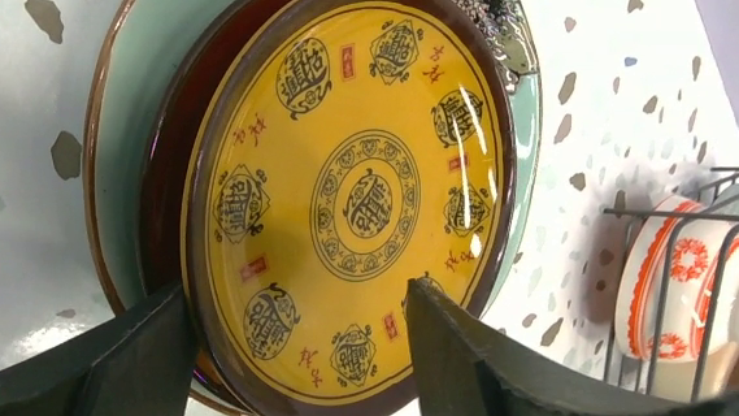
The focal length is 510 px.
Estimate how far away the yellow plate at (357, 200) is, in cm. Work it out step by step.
Physical size ≈ 14.1 cm
Edges: (223, 373), (469, 20)
Apparent size = √((469 − 223)² + (373 − 20)²) = 430 px
Depth = focal length × physical size / apparent size = 510 × 14.1 / 430 = 16.7 cm
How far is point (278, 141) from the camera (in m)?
0.147
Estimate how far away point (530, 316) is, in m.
0.309
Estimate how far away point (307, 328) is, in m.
0.167
